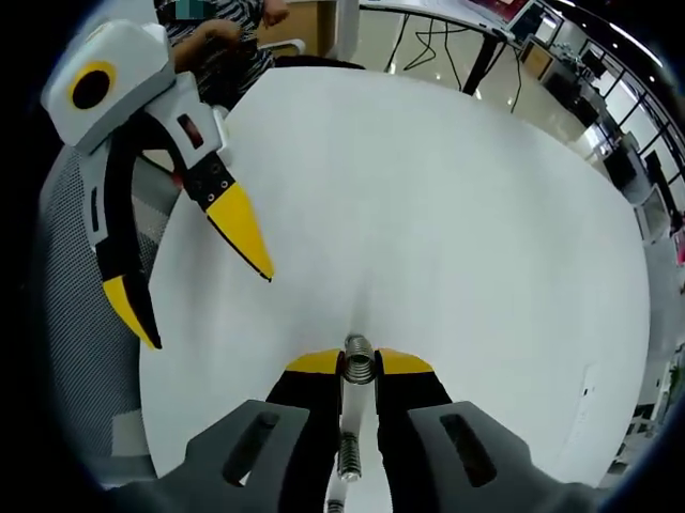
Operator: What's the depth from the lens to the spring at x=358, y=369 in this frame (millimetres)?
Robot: 99 millimetres
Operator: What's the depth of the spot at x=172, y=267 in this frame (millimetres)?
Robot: 174 millimetres
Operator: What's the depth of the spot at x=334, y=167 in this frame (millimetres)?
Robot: 217 millimetres
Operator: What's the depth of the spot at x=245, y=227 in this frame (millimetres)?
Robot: 103 millimetres
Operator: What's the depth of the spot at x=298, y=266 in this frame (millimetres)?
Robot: 183 millimetres
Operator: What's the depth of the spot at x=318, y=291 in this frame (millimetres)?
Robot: 177 millimetres
